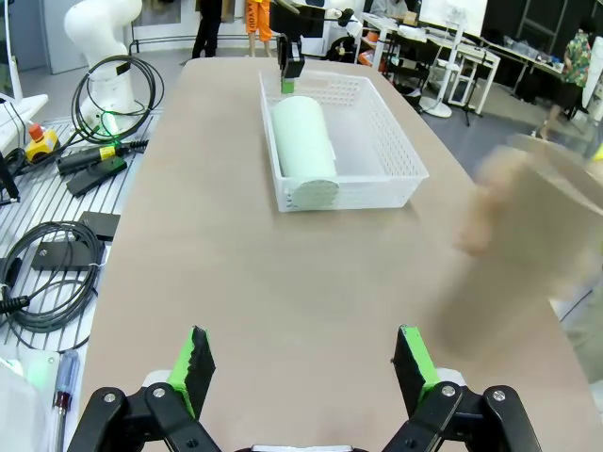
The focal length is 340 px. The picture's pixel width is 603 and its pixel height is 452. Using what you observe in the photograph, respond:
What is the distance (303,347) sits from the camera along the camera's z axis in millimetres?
334

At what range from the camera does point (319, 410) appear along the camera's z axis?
11.44 inches

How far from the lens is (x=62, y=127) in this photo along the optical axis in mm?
829

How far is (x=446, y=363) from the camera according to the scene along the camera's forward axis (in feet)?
1.096

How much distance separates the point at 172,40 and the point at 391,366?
4191 mm

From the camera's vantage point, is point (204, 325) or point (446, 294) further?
point (446, 294)

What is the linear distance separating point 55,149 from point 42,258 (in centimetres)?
38.0

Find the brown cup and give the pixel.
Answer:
(527, 236)

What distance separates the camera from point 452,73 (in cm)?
283.1

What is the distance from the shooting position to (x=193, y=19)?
3188 millimetres

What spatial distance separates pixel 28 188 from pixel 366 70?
1.022 meters

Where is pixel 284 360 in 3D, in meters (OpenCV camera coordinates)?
(-0.018, 0.118, 0.322)

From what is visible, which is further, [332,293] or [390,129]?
[390,129]

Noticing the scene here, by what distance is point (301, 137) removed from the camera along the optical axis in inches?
17.58

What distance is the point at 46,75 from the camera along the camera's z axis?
3.014 metres

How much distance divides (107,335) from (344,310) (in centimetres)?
25.8

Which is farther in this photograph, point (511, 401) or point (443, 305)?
point (443, 305)

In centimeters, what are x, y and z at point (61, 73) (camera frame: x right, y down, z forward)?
(-288.2, -198.7, 303.8)
